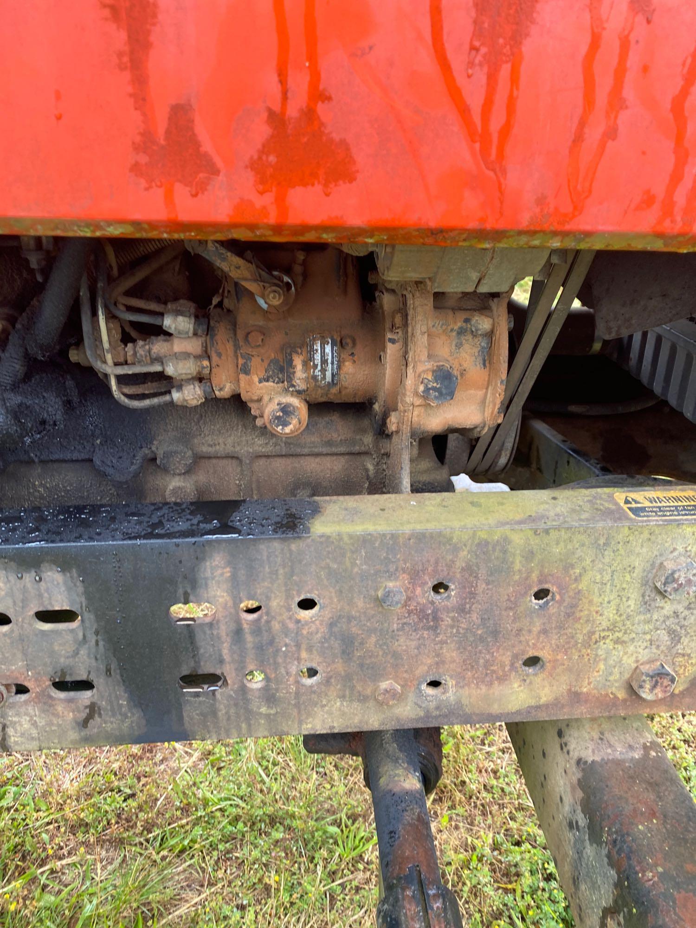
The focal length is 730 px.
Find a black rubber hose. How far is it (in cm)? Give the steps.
Position in the image: (58, 297)
Edges: (35, 357), (80, 238)
Size in the image = sqrt((80 - 35)^2 + (357 - 238)^2) = 127 px
Actual size: about 13.0 cm
Depth = focal length * actual size / size in the image = 730 * 13.0 / 127 = 74.7 cm
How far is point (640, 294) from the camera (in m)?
0.804
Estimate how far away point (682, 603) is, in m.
0.713
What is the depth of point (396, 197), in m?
0.505
